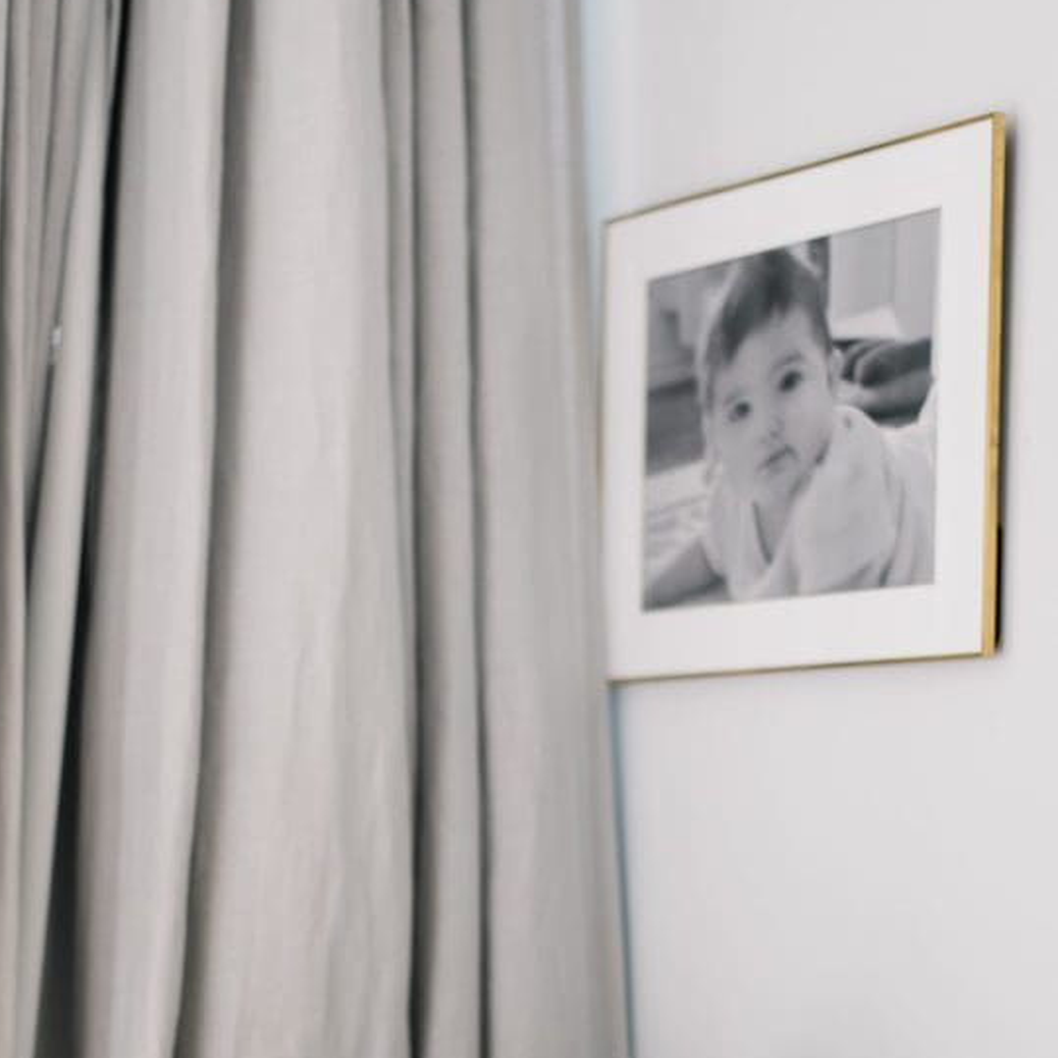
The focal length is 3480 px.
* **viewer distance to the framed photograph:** 1.81 m
